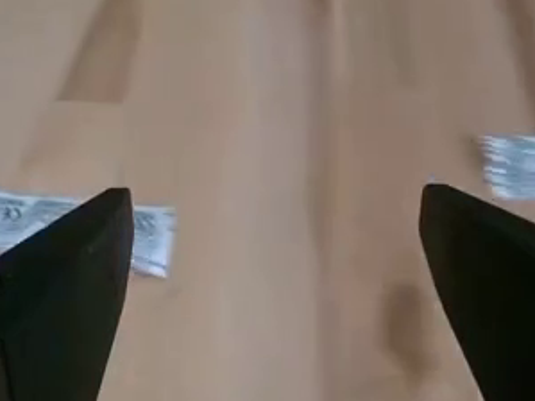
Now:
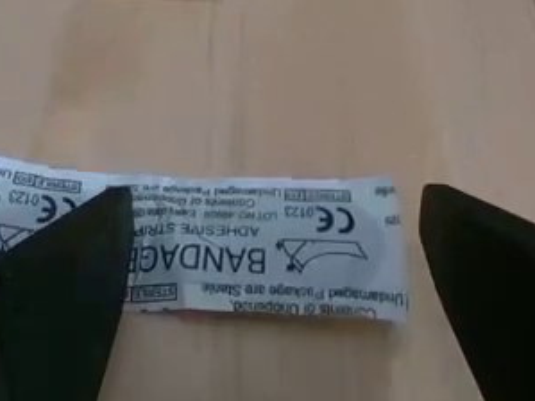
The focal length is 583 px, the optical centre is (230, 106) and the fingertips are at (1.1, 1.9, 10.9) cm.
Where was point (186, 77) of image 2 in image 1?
[96, 148]
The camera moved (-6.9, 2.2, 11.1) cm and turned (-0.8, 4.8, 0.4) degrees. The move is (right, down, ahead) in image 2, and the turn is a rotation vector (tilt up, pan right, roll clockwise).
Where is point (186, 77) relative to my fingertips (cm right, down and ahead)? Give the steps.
Match in image 1: (96, 148)
Lens distortion: small
With the camera's turn undone = (96, 148) rotated by (0.8, -4.8, -0.4) degrees = (44, 142)
Shift in x = 44 - 186 = -142 px
Pixels from centre = 44 - 230 = -186 px
Depth = (focal length * move right - pixels from centre * move ahead) / shift = (583 * (-6.9) - (-186) * 11.1) / (-142) = (-4022.7 - (-2064.6)) / (-142) = -1958.1 / (-142) = 13.8 cm
Right of the camera = (x - centre x) * depth / focal length = (186 - 230) * 13.8 / 583 = -1.0 cm
Down from the camera = (y - centre y) * depth / focal length = (77 - 106) * 13.8 / 583 = -0.7 cm
Offset = (right, down, depth) - fingertips = (-1.0, -0.7, 13.8) - (1.1, 1.9, 10.9) = (-2.1, -2.6, 2.9) cm
Is that point where the fingertips would close? no
